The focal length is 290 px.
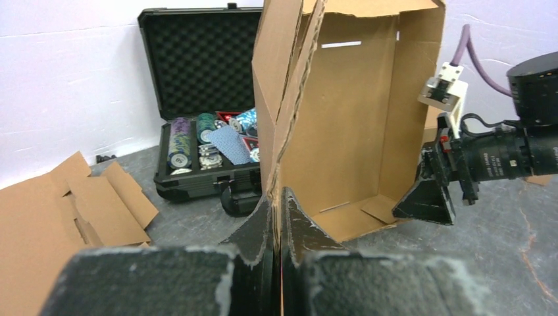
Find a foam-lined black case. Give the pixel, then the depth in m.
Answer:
[198,73], 0.564 m

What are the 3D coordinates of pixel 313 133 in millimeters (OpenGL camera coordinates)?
(39, 34, -375)

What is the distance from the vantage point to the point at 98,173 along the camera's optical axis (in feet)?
1.750

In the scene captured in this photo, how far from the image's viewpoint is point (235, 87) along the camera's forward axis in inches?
23.67

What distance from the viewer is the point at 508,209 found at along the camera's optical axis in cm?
48.3

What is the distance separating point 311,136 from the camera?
0.376 metres

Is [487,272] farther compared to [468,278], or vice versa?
[487,272]

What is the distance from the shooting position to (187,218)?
451 millimetres

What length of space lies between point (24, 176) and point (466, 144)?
28.43 inches

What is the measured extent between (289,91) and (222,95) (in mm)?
500

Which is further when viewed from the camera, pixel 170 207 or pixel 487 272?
pixel 170 207

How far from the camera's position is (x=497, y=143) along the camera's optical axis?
302mm

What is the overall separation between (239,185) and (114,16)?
36.0cm

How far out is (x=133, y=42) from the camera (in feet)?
1.702

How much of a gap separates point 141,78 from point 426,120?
51.5 centimetres

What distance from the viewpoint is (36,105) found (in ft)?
1.579

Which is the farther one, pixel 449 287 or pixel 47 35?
pixel 47 35

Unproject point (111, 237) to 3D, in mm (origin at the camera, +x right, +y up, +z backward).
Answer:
(-223, -102, -366)
